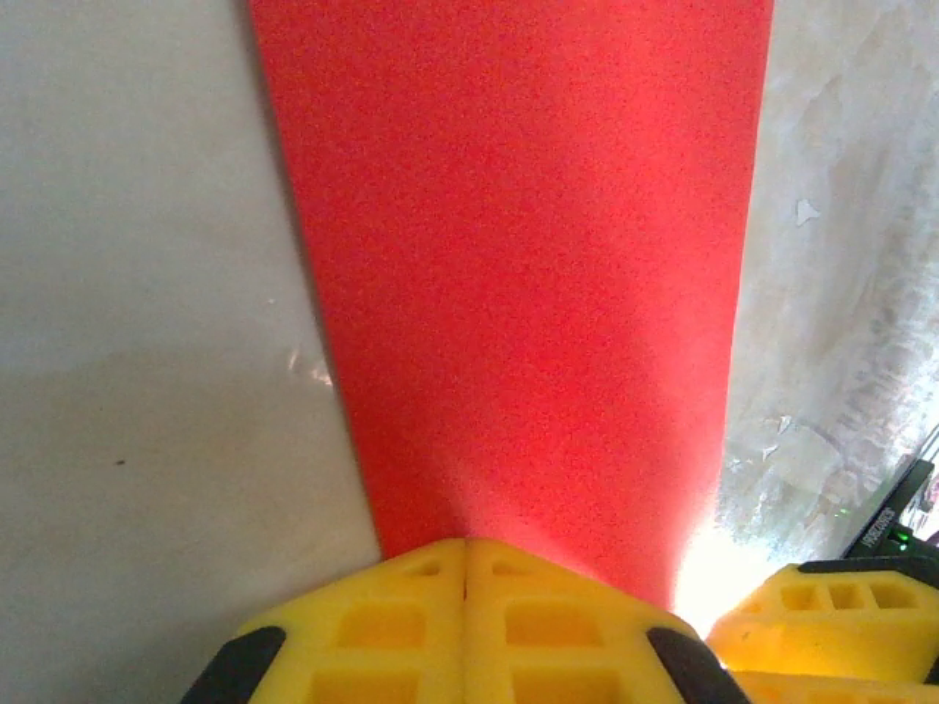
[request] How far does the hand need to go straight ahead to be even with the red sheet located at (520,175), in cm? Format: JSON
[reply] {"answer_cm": 0.9}
